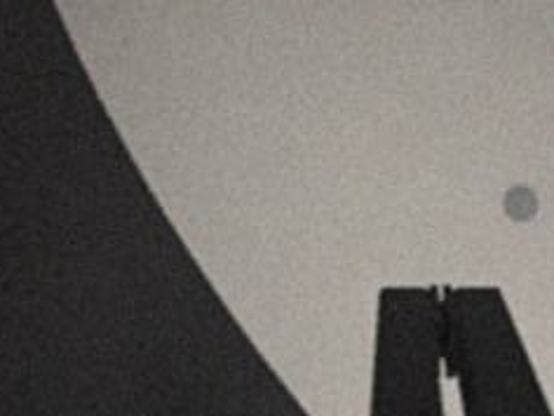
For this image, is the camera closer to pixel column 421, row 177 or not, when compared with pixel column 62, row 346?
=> Yep
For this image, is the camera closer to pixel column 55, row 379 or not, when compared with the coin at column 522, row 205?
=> Nope
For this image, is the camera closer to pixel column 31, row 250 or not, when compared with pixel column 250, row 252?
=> Nope
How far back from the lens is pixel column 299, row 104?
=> 29.2 cm
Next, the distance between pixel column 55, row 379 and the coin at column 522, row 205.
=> 139.9 cm
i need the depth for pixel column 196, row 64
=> 30.0 cm
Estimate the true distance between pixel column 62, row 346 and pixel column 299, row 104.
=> 121.9 cm
